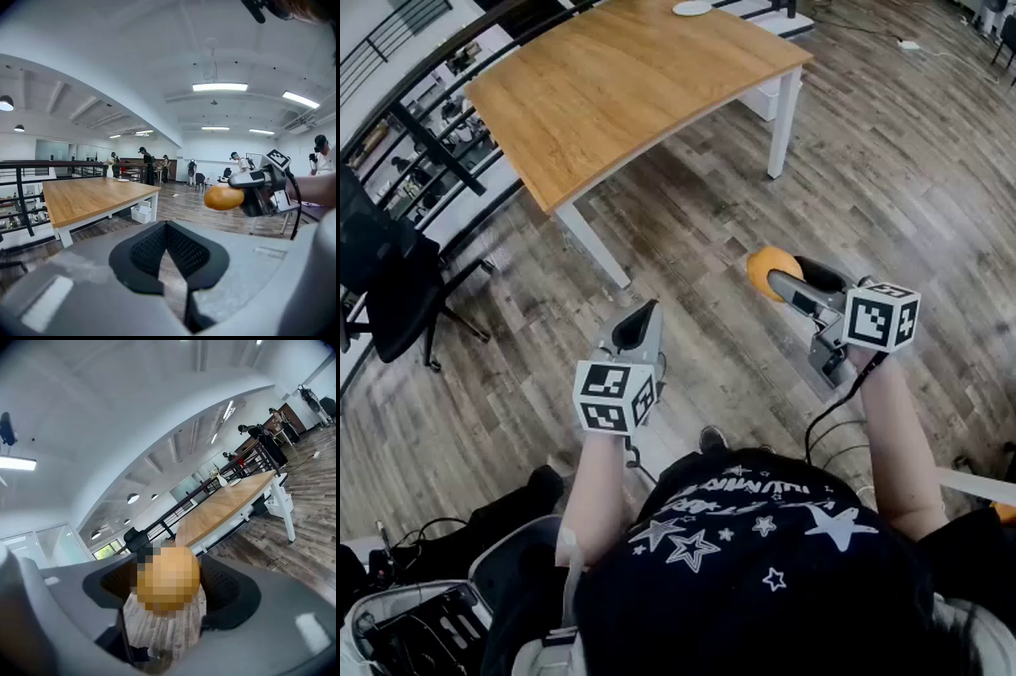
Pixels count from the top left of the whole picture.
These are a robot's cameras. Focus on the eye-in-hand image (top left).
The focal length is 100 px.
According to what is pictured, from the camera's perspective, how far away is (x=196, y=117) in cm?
467.6

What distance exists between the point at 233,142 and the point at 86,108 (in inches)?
312.60

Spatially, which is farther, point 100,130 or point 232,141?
point 100,130

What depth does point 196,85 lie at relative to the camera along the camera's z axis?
1.934 m

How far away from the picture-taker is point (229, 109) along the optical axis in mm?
3552

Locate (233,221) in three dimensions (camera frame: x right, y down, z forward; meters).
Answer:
(1.384, 1.112, 1.751)

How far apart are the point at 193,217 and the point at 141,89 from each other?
337.2 cm

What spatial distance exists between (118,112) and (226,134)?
6.040 meters

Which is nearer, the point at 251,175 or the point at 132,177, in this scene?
the point at 251,175

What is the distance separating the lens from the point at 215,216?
1984 millimetres

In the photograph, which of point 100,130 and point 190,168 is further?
point 100,130

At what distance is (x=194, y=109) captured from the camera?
401.7 cm

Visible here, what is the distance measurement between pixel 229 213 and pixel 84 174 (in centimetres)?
692.1

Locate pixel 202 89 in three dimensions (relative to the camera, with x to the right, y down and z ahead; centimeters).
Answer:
(86.8, -191.0, 200.0)

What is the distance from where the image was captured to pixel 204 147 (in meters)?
5.646

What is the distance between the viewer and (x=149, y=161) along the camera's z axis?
10.728ft

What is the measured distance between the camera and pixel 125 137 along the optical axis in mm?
7140
